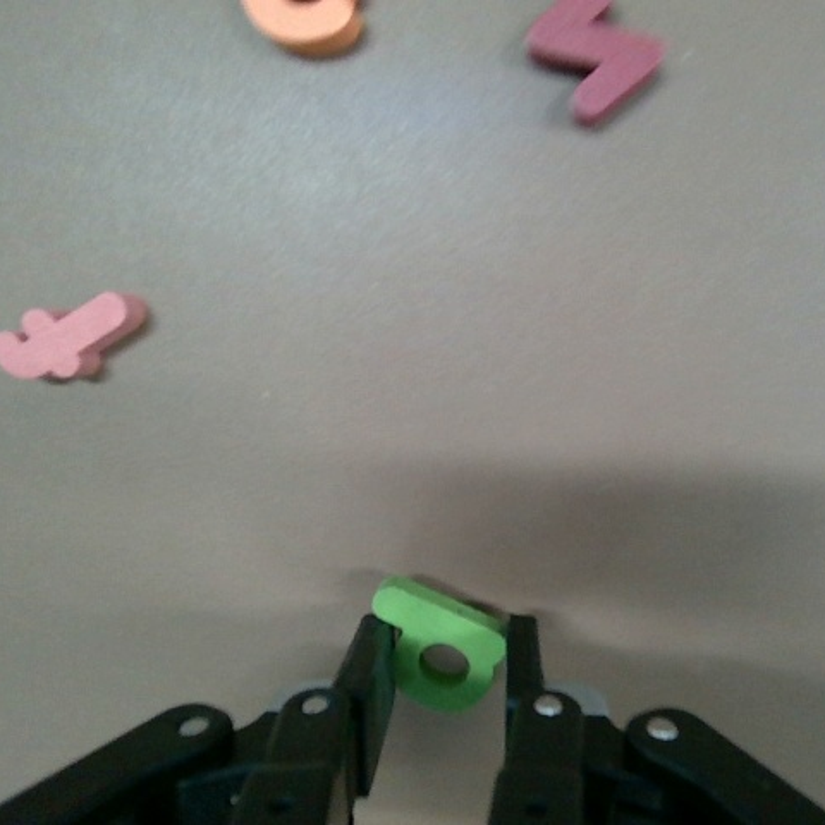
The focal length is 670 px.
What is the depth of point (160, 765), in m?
0.10
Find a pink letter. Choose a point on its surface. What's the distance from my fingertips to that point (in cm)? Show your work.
Where the fingertips would meet: at (452, 657), depth ~ 16.4 cm
Pink letter: at (67, 336), depth ~ 15.4 cm
Ahead = object depth - fingertip depth = 15.4 - 16.4 = -1.0 cm
Right of the fingertips ~ -8.9 cm
Down from the fingertips ~ -7.8 cm
Total distance = sqrt(ahead**2 + right**2 + down**2) = sqrt((-1.0)**2 + (-8.9)**2 + (-7.8)**2) = 11.9 cm
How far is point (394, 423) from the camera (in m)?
0.16
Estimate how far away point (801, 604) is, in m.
0.17
